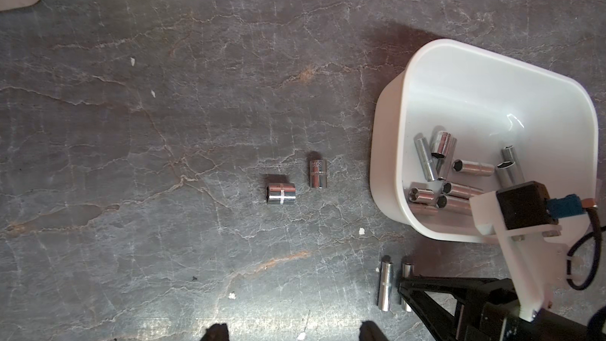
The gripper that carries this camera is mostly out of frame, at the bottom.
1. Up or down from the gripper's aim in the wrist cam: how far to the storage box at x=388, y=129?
Approximately 0.029 metres up.
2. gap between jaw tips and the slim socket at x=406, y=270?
It's 0.230 metres.
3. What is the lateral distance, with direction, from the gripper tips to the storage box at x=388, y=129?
0.088 metres to the right.
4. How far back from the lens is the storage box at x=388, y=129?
Maybe 0.235 metres.
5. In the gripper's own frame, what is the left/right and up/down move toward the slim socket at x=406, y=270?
Move the gripper 0.126 metres to the right and 0.115 metres down.
